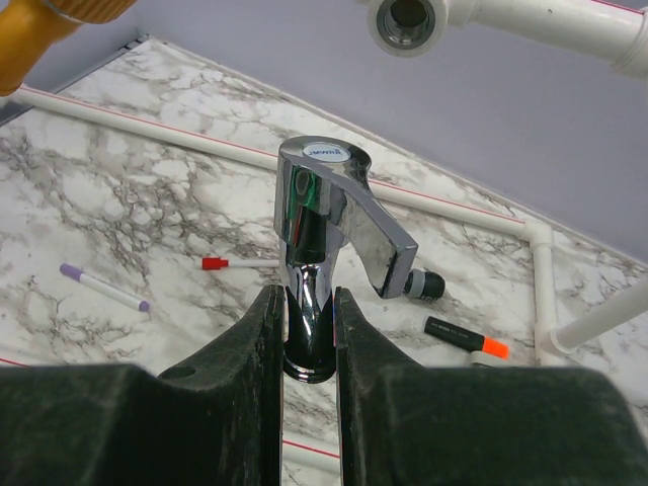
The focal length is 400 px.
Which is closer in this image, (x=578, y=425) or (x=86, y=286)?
(x=578, y=425)

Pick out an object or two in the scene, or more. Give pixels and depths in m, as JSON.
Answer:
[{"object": "orange-tipped marker", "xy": [461, 337], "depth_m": 0.499}, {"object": "table", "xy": [120, 193], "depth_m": 0.566}, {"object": "grey metal faucet", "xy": [322, 238], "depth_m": 0.121}]

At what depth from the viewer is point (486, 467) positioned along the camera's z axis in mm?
29

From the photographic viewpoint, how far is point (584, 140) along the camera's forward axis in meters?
0.54

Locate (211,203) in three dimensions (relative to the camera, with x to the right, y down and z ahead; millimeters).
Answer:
(-169, -63, 579)

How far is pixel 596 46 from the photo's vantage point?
7.94 inches

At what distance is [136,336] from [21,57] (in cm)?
36.9

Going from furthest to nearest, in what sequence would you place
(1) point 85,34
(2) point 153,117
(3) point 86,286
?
(1) point 85,34, (2) point 153,117, (3) point 86,286

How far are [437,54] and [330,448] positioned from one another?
52.7cm

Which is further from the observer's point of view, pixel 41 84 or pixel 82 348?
pixel 41 84

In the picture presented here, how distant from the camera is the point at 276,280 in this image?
0.53m

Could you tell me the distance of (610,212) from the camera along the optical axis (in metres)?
0.60

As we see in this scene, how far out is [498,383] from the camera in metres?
0.03

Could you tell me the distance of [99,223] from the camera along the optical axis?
53.5 cm

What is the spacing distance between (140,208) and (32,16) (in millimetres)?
438

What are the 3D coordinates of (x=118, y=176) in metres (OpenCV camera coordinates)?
(-0.308, -0.103, 0.583)

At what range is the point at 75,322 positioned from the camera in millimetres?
458

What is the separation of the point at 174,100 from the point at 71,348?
0.45 metres
